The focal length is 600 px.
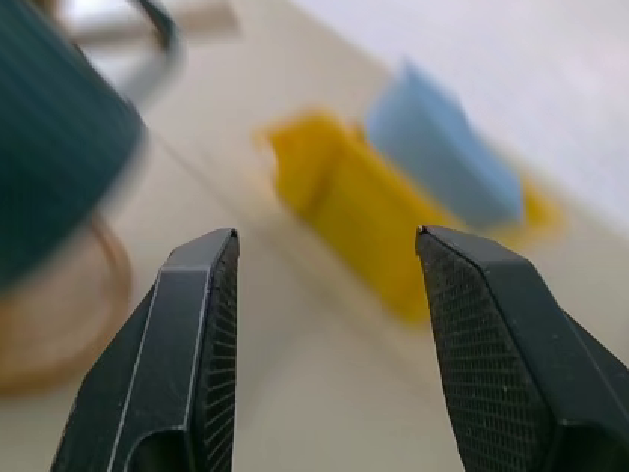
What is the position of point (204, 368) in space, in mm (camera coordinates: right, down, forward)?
(-12, 14, 64)

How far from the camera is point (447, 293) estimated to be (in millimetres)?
87

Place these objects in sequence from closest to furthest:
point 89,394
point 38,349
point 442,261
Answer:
point 89,394, point 442,261, point 38,349

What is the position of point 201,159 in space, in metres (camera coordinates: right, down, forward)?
(-0.083, -0.056, 0.429)

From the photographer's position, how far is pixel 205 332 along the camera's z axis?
0.068 meters

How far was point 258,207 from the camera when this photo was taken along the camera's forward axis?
0.414m

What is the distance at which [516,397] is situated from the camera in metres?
0.065

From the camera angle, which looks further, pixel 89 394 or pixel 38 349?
pixel 38 349

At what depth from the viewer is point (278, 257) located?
1.264 feet

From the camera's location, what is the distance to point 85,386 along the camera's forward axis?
6.3 cm

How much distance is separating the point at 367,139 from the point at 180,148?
0.135 metres

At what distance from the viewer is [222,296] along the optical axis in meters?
0.076

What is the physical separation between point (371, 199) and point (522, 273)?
0.288 meters

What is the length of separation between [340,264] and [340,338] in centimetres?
6.3

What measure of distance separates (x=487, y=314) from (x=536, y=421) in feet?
0.048

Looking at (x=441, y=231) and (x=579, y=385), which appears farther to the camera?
(x=441, y=231)

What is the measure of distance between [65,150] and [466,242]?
0.375 feet

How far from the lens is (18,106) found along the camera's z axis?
5.68 inches

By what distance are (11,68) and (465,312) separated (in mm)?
125

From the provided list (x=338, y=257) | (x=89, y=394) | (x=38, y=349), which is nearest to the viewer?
(x=89, y=394)

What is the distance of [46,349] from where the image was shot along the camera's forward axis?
0.845 ft

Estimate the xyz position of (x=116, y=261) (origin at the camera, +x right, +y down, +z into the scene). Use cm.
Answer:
(-10.4, 1.3, 30.9)
